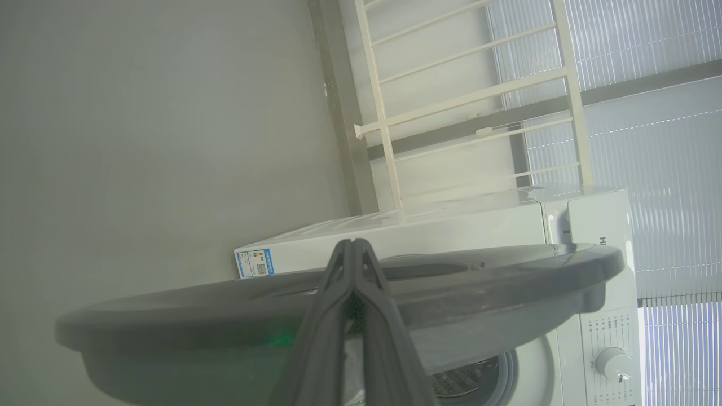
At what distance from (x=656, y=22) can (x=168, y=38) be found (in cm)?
163.8

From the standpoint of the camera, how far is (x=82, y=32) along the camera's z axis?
501 mm

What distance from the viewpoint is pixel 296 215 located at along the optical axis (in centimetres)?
106.5

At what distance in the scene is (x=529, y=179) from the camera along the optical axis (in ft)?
3.67

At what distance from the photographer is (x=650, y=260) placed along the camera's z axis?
3.453 ft

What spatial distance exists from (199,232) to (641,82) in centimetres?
159.0

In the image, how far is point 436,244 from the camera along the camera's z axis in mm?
494

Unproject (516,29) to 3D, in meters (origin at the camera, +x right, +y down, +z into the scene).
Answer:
(0.611, -0.746, 1.057)

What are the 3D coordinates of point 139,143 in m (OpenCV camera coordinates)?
(-0.487, -0.159, 0.575)

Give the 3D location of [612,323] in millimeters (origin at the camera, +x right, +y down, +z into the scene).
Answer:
(429, 184, 455)

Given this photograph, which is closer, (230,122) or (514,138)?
(230,122)

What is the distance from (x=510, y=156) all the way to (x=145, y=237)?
1.26 metres

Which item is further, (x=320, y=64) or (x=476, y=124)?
(x=320, y=64)

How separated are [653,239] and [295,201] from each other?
1427mm

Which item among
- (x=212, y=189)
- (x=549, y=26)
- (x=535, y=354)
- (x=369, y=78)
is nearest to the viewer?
(x=535, y=354)

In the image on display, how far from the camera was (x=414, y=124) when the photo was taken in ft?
4.09

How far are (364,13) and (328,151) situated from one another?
25.46 inches

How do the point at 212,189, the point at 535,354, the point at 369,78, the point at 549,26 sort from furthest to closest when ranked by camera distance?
the point at 369,78
the point at 549,26
the point at 212,189
the point at 535,354

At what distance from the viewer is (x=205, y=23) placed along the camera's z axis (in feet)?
2.67

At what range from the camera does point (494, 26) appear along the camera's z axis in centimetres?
108.0

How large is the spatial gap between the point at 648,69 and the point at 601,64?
164 millimetres

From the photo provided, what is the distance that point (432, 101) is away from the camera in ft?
3.97

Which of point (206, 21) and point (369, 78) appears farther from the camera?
point (369, 78)
